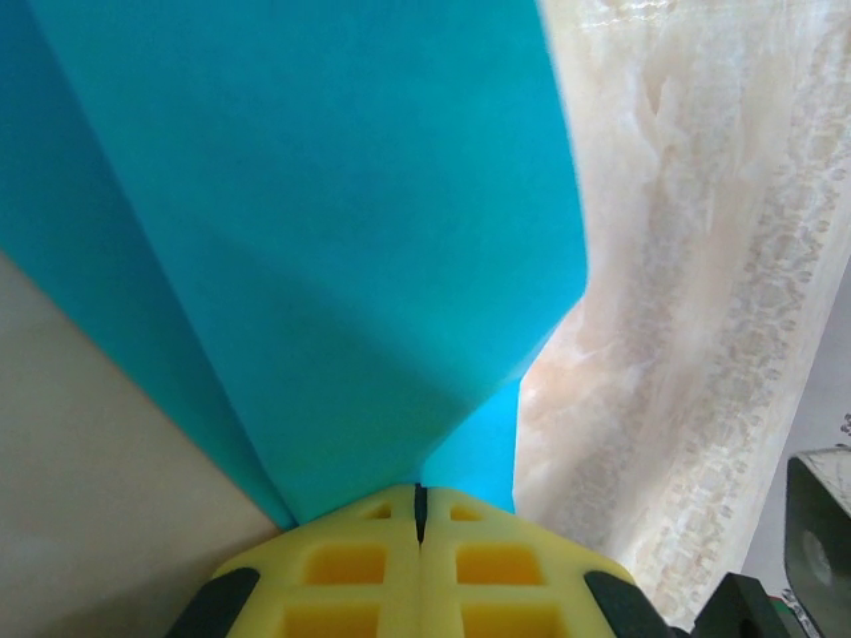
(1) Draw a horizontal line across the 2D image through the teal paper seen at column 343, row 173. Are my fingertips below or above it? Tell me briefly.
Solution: In the 2D image, the fingertips are below the teal paper seen at column 343, row 173.
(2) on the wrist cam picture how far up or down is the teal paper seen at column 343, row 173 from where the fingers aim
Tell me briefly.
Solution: Just 0.06 m up.
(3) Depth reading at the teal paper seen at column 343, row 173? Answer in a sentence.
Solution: It's 0.07 m away.
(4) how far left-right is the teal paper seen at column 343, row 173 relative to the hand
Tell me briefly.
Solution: Close to 0.01 m to the left.
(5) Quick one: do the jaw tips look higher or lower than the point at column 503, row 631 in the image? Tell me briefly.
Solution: The jaw tips are higher in the image.
